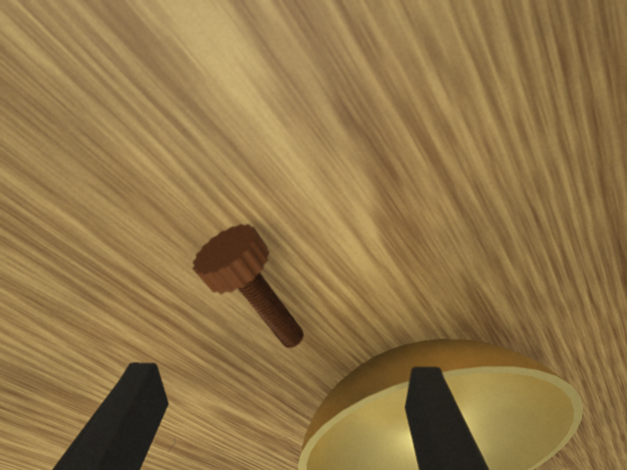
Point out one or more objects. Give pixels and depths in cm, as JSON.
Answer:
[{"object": "bowl", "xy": [488, 403], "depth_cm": 15.4}, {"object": "bolt", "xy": [240, 265], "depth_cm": 8.6}]

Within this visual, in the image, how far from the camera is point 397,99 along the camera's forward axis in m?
0.09

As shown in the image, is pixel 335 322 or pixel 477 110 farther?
pixel 335 322

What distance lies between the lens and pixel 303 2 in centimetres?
7.2

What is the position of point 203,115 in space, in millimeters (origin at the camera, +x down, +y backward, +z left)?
(-28, -82, 26)

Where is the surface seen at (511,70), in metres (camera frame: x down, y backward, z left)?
(-0.039, -0.084, -0.048)

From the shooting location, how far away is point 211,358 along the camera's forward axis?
131mm

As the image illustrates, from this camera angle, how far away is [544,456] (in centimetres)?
14.0

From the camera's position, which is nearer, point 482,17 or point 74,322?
point 482,17

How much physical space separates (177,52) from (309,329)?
95 millimetres

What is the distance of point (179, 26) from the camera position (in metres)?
0.07

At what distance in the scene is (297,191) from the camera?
9.6 centimetres

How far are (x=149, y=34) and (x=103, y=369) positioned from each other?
0.380ft

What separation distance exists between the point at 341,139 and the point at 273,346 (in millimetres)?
81

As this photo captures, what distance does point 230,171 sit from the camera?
9.1cm

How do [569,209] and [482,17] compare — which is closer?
[482,17]

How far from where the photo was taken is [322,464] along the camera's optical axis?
14.2cm

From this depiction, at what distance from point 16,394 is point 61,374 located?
2.2 cm
